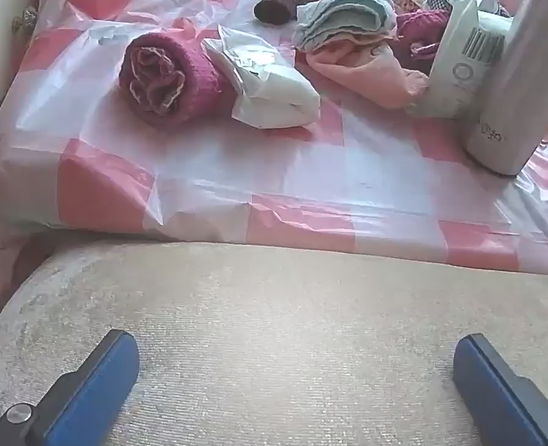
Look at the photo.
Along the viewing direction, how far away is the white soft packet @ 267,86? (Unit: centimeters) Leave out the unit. 21.9
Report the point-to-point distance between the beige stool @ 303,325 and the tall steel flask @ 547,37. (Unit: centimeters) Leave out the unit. 22.3
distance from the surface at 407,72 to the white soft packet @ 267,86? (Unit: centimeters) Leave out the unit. 12.8
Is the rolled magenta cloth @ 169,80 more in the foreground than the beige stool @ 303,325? No
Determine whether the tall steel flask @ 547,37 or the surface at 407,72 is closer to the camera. tall steel flask @ 547,37
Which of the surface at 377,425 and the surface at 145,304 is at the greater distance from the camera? surface at 145,304
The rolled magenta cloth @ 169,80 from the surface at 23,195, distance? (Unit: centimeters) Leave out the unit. 10.9
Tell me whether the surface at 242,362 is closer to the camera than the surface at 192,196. Yes
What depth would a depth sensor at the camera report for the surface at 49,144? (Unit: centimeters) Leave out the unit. 18.3
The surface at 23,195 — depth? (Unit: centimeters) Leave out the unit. 18.3
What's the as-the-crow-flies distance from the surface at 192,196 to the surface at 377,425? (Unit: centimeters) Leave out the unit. 14.6
